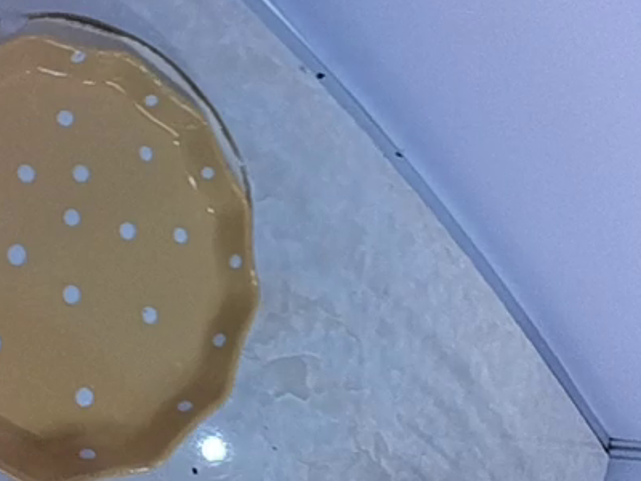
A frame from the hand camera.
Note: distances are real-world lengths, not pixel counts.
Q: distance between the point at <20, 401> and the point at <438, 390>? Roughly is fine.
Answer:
36 centimetres
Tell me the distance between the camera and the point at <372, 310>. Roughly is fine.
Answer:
41 centimetres
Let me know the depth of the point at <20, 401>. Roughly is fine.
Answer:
20 centimetres
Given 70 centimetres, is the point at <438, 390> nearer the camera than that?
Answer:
Yes
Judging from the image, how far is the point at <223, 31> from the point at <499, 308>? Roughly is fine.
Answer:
39 centimetres
